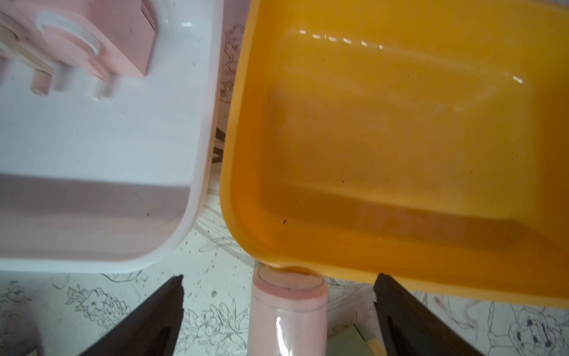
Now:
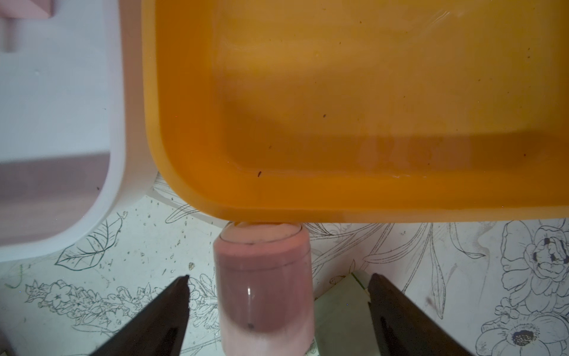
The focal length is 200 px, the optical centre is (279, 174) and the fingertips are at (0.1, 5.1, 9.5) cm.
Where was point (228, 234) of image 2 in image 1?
[267, 276]
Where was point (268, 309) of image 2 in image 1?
[295, 347]
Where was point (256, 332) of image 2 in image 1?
out of view
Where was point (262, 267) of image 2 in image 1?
[296, 310]
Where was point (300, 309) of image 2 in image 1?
[318, 350]
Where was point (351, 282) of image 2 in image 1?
[352, 332]
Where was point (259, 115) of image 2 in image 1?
[291, 172]
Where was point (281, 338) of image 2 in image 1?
out of view
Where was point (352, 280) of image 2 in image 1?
[353, 330]
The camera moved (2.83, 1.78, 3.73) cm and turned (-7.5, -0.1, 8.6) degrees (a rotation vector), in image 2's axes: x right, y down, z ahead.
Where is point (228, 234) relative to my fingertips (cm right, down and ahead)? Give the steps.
In image 1: (267, 276)
Lens distortion: small
Corrected for the turn = (267, 276) rotated by (7.5, 0.1, -8.6) degrees = (281, 246)
Parallax in x = 281 - 228 = 53 px
Pixels from centre = 281 - 279 = 2 px
Depth = (focal length * move right - pixels from centre * move ahead) / parallax = (200 * 2.83 - 2 * 3.73) / 53 = (566 - 7.46) / 53 = 558.54 / 53 = 10.5 cm
Right of the camera ≈ -2.7 cm
Down from the camera ≈ 2.9 cm
Offset = (right, down, depth) - fingertips = (-2.7, 2.9, 10.5) - (0.1, 5.1, 9.5) = (-2.8, -2.2, 1.0) cm
Between the fingers? no
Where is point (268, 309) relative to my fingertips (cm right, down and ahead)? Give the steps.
In image 1: (295, 347)
Lens distortion: small
Corrected for the turn = (295, 347) rotated by (7.5, 0.1, -8.6) degrees = (315, 302)
Parallax in x = 315 - 268 = 47 px
Pixels from centre = 315 - 279 = 36 px
Depth = (focal length * move right - pixels from centre * move ahead) / parallax = (200 * 2.83 - 36 * 3.73) / 47 = (566 - 134.28) / 47 = 431.72 / 47 = 9.2 cm
Right of the camera ≈ -0.5 cm
Down from the camera ≈ 5.8 cm
Offset = (right, down, depth) - fingertips = (-0.5, 5.8, 9.2) - (0.1, 5.1, 9.5) = (-0.6, 0.7, -0.3) cm
Between the fingers? yes
